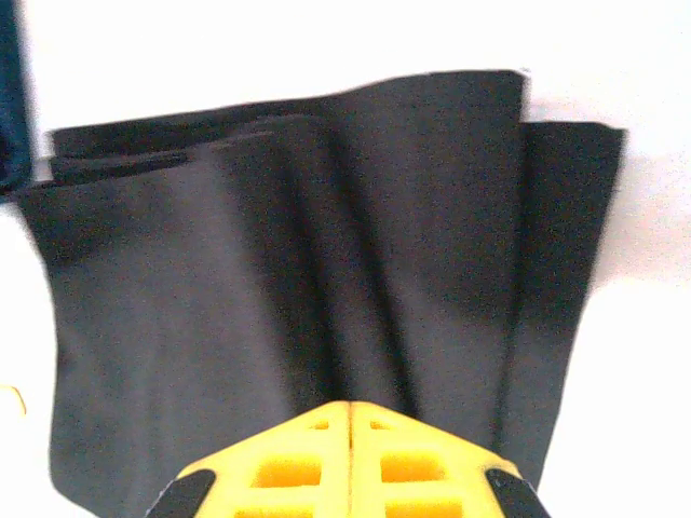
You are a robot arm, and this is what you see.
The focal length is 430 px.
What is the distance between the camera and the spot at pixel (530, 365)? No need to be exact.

13 cm

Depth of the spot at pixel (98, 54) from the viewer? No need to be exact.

21 cm

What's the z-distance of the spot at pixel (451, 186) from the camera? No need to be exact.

12 cm

